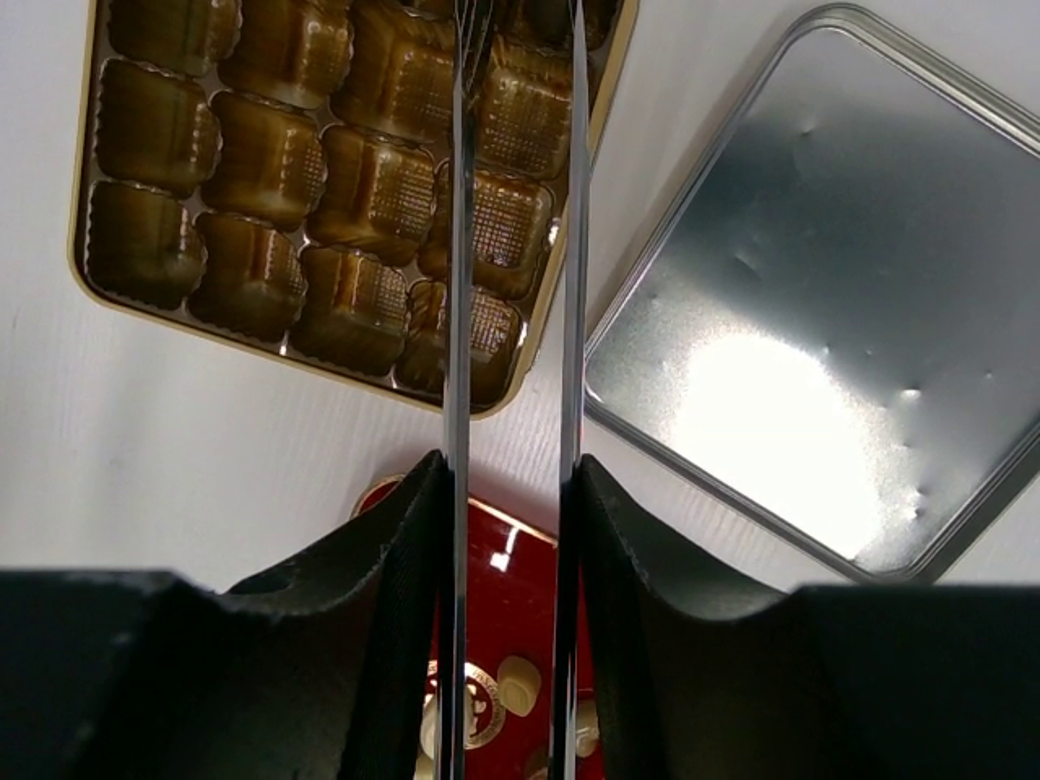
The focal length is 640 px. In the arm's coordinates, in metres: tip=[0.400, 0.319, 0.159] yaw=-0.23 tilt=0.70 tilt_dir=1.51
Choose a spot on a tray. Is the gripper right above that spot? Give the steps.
Tray: at (818, 345)
Going straight down, the gripper lands at: (558, 372)
Gap right in the picture ≈ 0.110 m
Gap up in the picture ≈ 0.014 m
Picture right, in the arm's axes = (cos(yaw), sin(yaw)) = (cos(-0.23), sin(-0.23)) = (0.974, -0.228)
Picture up, in the arm's axes = (-sin(yaw), cos(yaw)) = (0.228, 0.974)
Move = gap right × picture right + gap up × picture up = 0.110 × (0.974, -0.228) + 0.014 × (0.228, 0.974) = (0.110, -0.011) m
Target = tip + move = (0.400, 0.319) + (0.110, -0.011) = (0.510, 0.308) m
Length of the move = √(0.110² + (-0.011)²) = 0.111 m
Lined up (within 0.02 m)? 0.111 ≥ 0.02, so no
